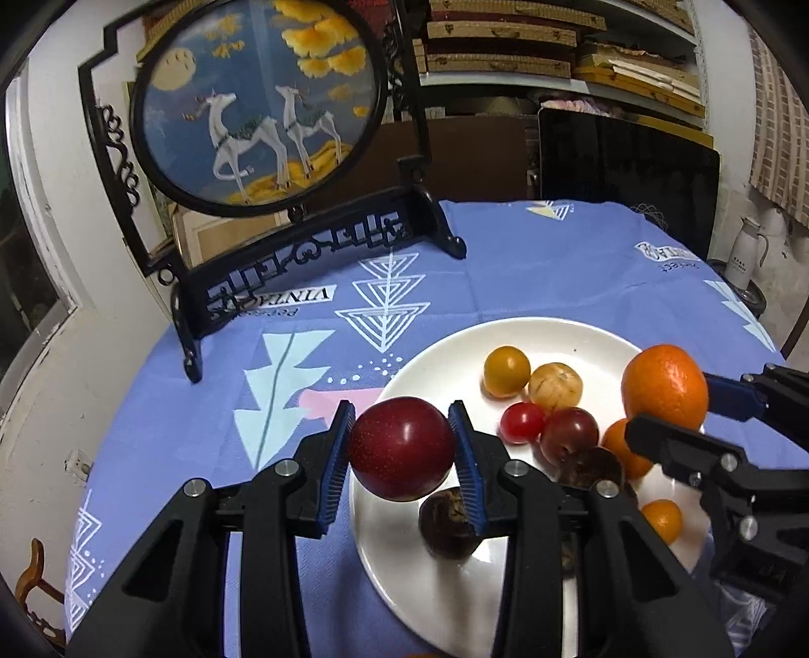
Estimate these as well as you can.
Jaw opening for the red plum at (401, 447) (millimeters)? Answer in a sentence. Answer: The real width of the red plum at (401, 447) is roughly 35 millimeters.
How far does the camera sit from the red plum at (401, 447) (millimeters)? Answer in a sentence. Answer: The distance from the camera to the red plum at (401, 447) is 90 millimeters.
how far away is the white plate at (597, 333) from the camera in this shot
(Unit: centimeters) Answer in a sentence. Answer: The white plate at (597, 333) appears at a camera distance of 22.5 centimeters.
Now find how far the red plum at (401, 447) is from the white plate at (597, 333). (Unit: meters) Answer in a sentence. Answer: The estimated distance from the red plum at (401, 447) to the white plate at (597, 333) is 0.217 meters.
